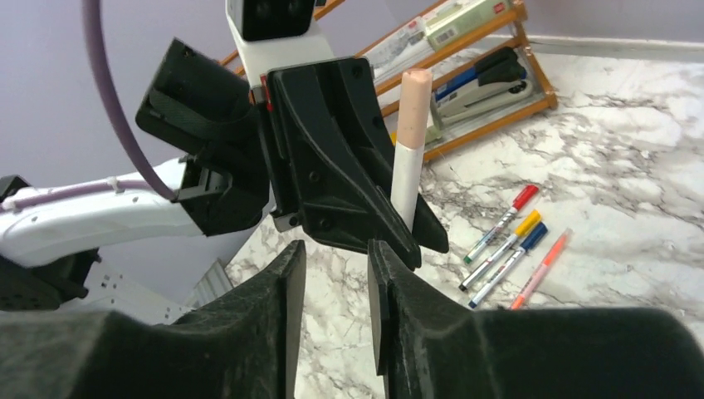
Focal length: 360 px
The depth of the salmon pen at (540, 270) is 0.435 metres.
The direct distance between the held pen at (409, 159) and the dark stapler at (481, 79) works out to 0.489 metres.
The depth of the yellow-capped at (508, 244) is 0.473 metres.
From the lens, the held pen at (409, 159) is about 0.154 metres away.
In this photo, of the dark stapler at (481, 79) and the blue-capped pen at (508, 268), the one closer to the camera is the blue-capped pen.
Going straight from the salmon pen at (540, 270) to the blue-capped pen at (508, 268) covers 0.039 metres.
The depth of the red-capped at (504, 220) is 0.493 metres.
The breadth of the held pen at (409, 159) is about 0.012 metres.
